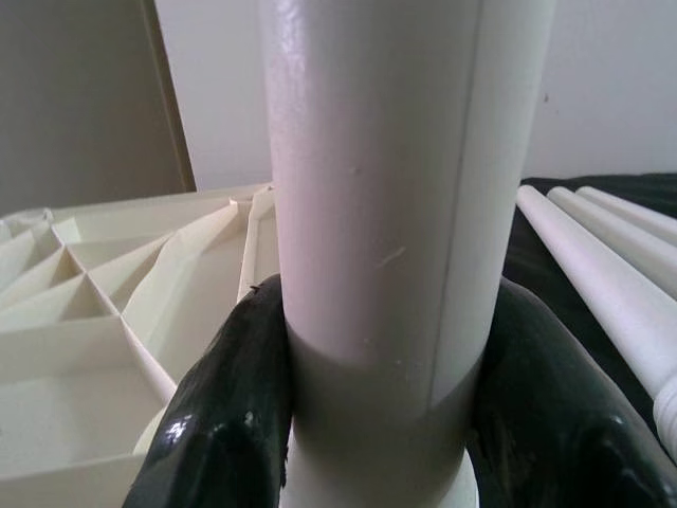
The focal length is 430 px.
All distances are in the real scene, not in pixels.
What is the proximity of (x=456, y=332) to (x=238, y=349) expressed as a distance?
0.03 meters

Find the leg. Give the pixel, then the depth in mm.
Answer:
(402,189), 54 mm

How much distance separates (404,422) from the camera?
67mm

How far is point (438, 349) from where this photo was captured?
6.2 centimetres

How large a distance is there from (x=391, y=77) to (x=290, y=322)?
4.0 cm

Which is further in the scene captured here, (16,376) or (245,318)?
(16,376)

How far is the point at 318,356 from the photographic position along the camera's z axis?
6.7 centimetres

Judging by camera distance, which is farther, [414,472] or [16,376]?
[16,376]

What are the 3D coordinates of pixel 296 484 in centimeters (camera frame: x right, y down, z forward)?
(-0.8, 4.6, 8.4)

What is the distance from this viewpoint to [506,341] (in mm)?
65

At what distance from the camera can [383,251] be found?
0.06 metres

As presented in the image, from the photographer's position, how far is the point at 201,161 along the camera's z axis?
68.9cm

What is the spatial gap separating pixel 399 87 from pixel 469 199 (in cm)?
1.7

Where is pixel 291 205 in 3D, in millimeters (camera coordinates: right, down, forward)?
(-7, -6, 61)

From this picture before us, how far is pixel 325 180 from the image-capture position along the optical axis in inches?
2.23

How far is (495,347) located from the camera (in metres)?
0.07

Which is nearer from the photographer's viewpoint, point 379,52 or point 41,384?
point 379,52

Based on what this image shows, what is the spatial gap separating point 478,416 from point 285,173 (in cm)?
5.0
